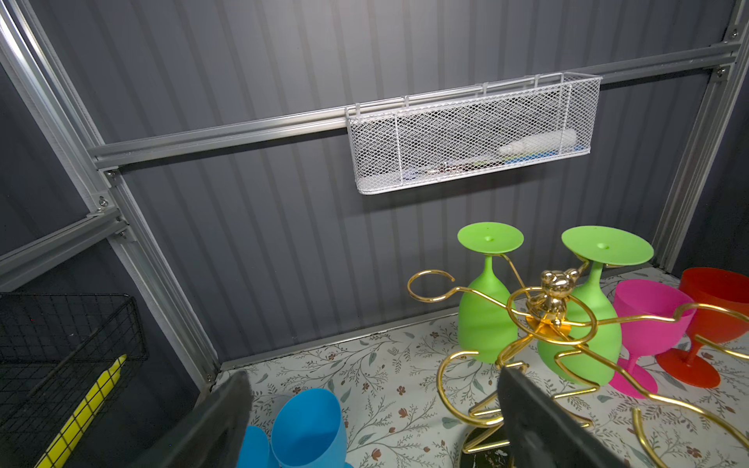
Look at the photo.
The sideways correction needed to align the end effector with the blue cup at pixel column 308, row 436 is 8.8cm to the left.
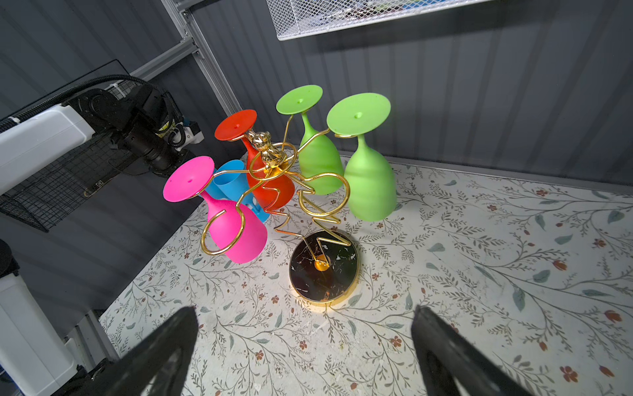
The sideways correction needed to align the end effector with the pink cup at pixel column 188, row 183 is 15.3cm to the left.
